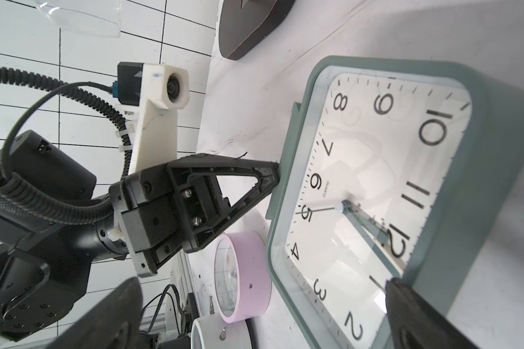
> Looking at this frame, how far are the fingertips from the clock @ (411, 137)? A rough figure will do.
8cm, roughly.
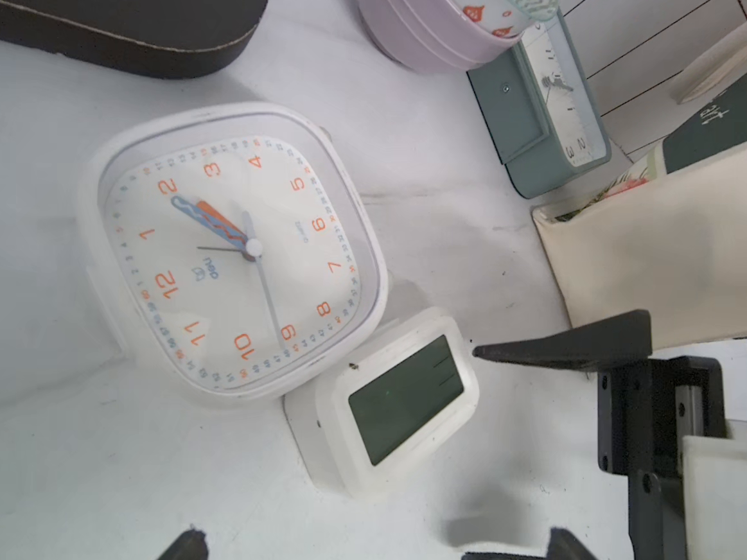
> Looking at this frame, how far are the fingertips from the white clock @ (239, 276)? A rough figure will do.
9cm, roughly.
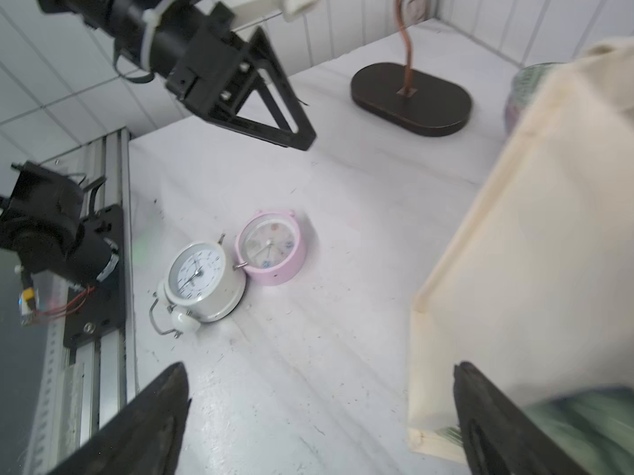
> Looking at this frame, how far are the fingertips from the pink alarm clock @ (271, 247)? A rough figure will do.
29cm, roughly.
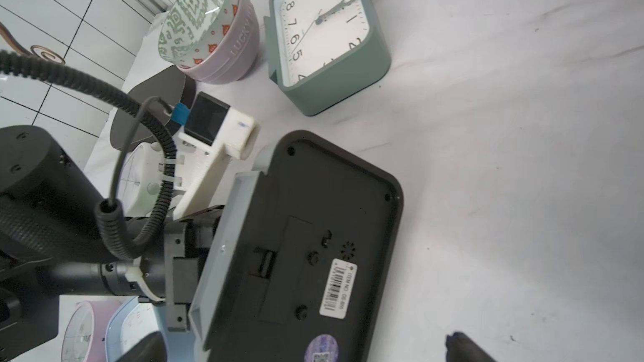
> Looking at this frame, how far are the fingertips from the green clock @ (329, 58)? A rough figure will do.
22cm, roughly.
